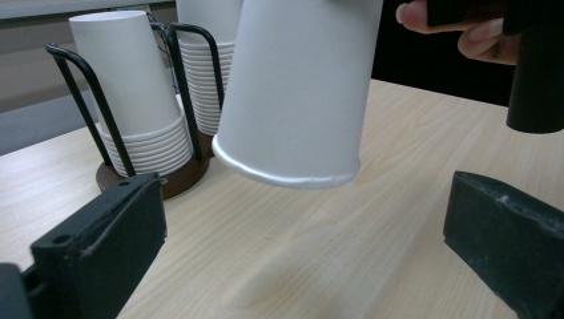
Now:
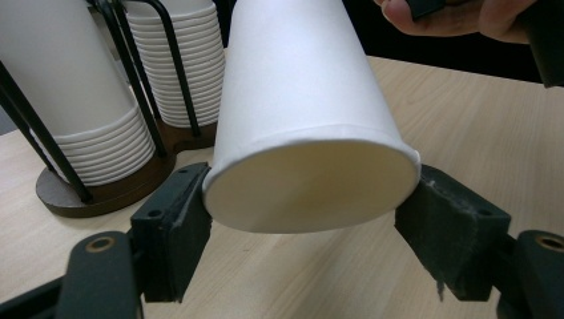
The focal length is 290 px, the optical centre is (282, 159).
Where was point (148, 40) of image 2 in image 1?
[195, 62]
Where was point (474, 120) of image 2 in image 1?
[474, 143]
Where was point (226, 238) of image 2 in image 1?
[252, 228]
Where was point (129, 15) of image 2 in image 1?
[182, 41]
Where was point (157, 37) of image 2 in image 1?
[204, 60]
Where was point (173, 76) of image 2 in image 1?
[213, 92]
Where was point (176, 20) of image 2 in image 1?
[220, 47]
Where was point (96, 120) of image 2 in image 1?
[152, 125]
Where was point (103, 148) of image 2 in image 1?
[154, 148]
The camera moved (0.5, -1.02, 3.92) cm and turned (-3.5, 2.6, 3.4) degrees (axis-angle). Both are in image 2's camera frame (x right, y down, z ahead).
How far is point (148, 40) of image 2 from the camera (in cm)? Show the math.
Match in image 1: (195, 62)
Lens distortion: small
Corrected for the turn = (195, 62) rotated by (3.5, -2.6, -3.4) degrees = (172, 46)
Disparity in x = 172 - 148 = 24 px
Pixels from centre = 172 - 282 = -110 px
Depth = (focal length · move right - pixels from centre · move ahead) / disparity = (290 · 0.5 - (-110) · 3.92) / 24 = (145 - (-431.2)) / 24 = 576.2 / 24 = 24.0 cm
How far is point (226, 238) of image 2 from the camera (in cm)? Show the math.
Match in image 1: (252, 228)
Lens distortion: small
Corrected for the turn = (252, 228) rotated by (3.5, -2.6, -3.4) degrees = (243, 212)
Disparity in y = 212 - 238 = -26 px
Pixels from centre = 212 - 159 = 53 px
Depth = (focal length · move down - pixels from centre · move ahead) / disparity = (290 · (-1.02) - 53 · 3.92) / (-26) = (-295.8 - 207.76) / (-26) = -503.56 / (-26) = 19.4 cm
